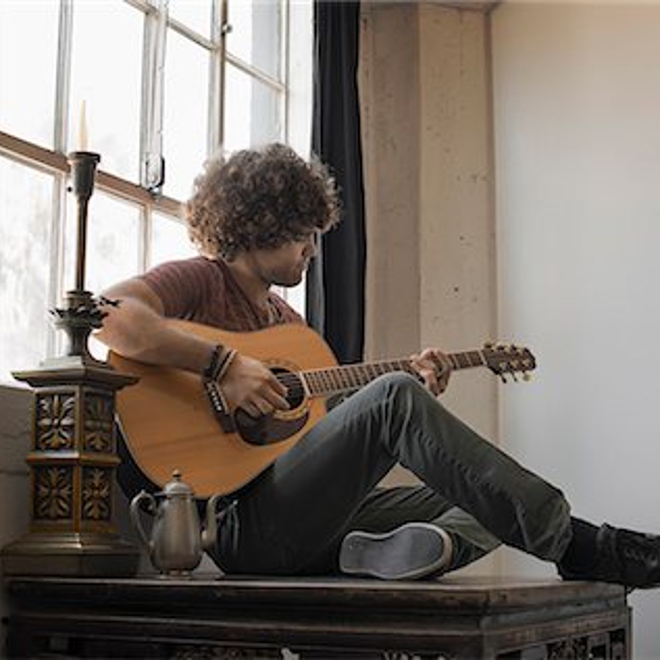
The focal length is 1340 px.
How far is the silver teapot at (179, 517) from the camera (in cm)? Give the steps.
Opposite edges: (175, 470), (175, 575)
Real size ≈ 17.9 cm
Apparent size = 575 - 470 = 105 px
Depth = focal length × real size / apparent size = 1340 × 17.9 / 105 = 228.4 cm
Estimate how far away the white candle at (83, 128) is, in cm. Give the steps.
Opposite edges: (83, 99), (82, 150)
Real size ≈ 9.0 cm
Apparent size = √((83 - 82)² + (150 - 99)²) = 51 px
Depth = focal length × real size / apparent size = 1340 × 9.0 / 51 = 236.5 cm
